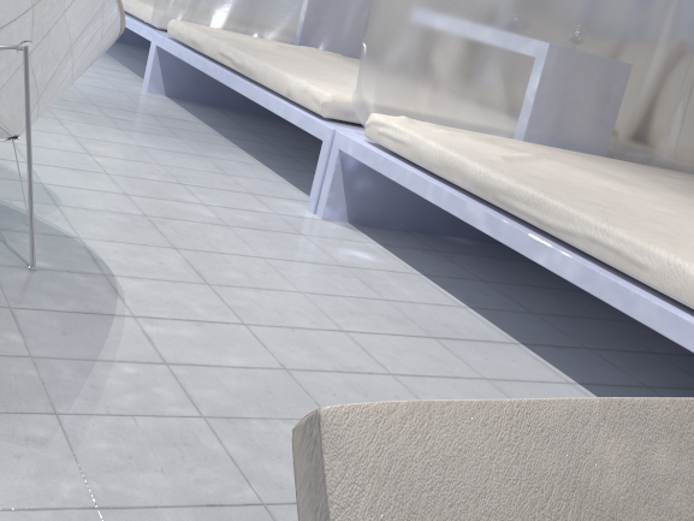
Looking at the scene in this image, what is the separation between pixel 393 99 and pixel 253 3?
89.4 inches

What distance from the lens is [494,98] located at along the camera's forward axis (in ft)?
12.5

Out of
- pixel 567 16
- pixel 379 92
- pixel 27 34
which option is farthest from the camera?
pixel 567 16

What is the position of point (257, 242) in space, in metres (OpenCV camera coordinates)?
(-0.26, -0.05, 3.10)

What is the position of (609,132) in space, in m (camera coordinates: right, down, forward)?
(1.02, -0.50, 4.09)

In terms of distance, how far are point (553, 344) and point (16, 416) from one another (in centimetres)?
154

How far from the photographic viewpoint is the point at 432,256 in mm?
3460

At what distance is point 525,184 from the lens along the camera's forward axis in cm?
270

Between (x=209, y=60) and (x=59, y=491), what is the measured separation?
3.46 metres

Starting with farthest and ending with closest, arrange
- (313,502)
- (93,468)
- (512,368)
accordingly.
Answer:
(512,368) → (93,468) → (313,502)

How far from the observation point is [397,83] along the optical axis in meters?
3.59

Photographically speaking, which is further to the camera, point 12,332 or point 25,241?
point 25,241

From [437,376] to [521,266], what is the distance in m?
1.37

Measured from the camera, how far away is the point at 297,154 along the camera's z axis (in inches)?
187

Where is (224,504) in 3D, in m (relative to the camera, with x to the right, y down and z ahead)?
(-0.18, 0.36, 1.59)

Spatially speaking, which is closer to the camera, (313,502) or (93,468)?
(313,502)

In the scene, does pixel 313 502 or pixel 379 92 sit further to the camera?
pixel 379 92

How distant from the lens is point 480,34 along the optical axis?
367cm

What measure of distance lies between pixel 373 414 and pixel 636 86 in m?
3.57

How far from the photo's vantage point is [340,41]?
5896 mm

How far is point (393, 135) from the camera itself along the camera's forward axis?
3273mm

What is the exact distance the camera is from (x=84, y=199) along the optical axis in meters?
3.10

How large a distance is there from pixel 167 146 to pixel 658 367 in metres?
2.18
